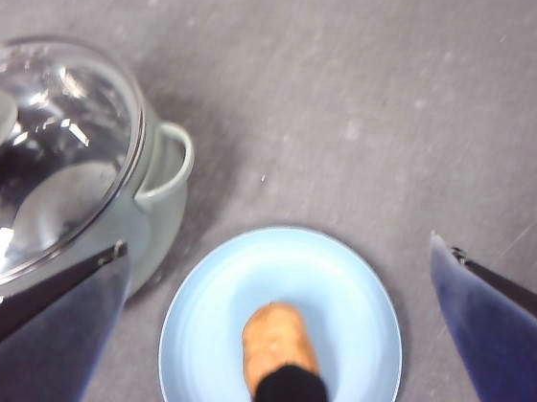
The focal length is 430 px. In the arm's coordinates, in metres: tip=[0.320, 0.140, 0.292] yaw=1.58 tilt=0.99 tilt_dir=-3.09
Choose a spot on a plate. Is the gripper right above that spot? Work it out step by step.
Plate: at (209, 325)
Going straight down, the gripper lands at: (297, 382)
Offset right in the picture ≈ -0.079 m
Offset up in the picture ≈ 0.053 m
Picture right, in the arm's axes = (cos(yaw), sin(yaw)) = (cos(1.58), sin(1.58)) = (-0.009, 1.000)
Picture up, in the arm's axes = (-sin(yaw), cos(yaw)) = (-1.000, -0.009)
Move = offset right × picture right + offset up × picture up = -0.079 × (-0.009, 1.000) + 0.053 × (-1.000, -0.009) = (-0.052, -0.079) m
Target = tip + move = (0.320, 0.140) + (-0.052, -0.079) = (0.268, 0.061) m
Distance to move = √((-0.052)² + (-0.079)²) = 0.095 m
Lined up (within 0.02 m)? 0.095 ≥ 0.02, so no
